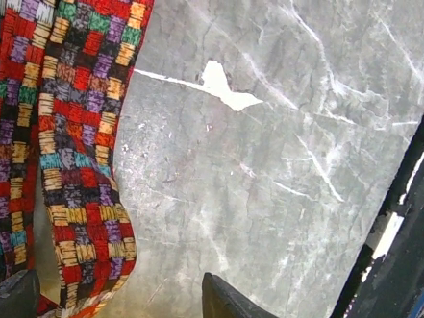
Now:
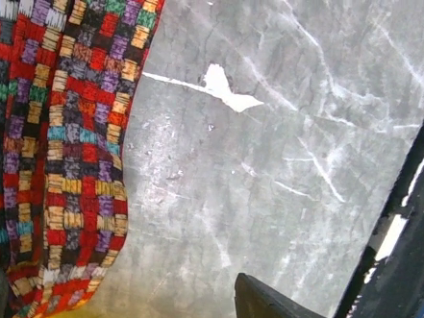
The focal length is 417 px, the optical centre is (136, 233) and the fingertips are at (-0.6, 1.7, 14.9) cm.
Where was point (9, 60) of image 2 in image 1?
out of view
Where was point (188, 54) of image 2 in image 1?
[185, 50]
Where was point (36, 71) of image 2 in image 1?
[25, 70]
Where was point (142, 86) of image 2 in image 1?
[138, 85]
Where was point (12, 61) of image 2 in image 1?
[1, 59]
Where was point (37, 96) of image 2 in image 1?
[26, 97]
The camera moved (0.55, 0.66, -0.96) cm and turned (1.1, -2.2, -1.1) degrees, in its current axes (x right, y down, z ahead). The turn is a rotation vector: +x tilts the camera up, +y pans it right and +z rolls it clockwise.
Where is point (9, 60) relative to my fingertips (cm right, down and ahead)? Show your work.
Match in image 1: out of view, so can't triangulate
Depth by eye ≈ 15.8 cm
Right of the camera = (x - centre x) × depth / focal length = (9 - 136) × 15.8 / 417 = -4.8 cm
Down from the camera = (y - centre y) × depth / focal length = (60 - 233) × 15.8 / 417 = -6.6 cm
Offset = (right, down, depth) - fingertips = (-4.8, -6.6, 15.8) - (-0.6, 1.7, 14.9) = (-4.2, -8.3, 0.9) cm
Between the fingers? no
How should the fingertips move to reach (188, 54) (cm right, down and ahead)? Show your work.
Match in image 1: (185, 50)
Lens distortion: small
Without the rotation = (185, 50) rotated by (-1.1, 2.2, 1.1) degrees = (204, 60)
Shift in x = 204 - 188 = 16 px
Pixels from centre = 204 - 136 = 68 px
Depth = (focal length × move right - pixels from centre × move ahead) / shift = (417 × 0.55 - 68 × (-0.96)) / 16 = (229.35 - (-65.28)) / 16 = 294.63 / 16 = 18.4 cm
Right of the camera = (x - centre x) × depth / focal length = (188 - 136) × 18.4 / 417 = 2.3 cm
Down from the camera = (y - centre y) × depth / focal length = (54 - 233) × 18.4 / 417 = -7.9 cm
Offset = (right, down, depth) - fingertips = (2.3, -7.9, 18.4) - (-0.6, 1.7, 14.9) = (2.9, -9.6, 3.5) cm
Between the fingers? no
